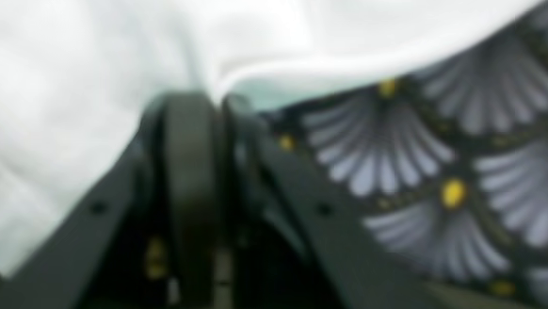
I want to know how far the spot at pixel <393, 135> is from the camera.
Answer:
It's about 117 millimetres away.
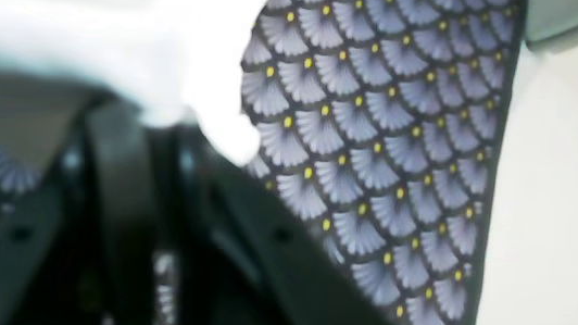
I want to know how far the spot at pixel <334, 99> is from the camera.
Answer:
It's about 348 millimetres away.
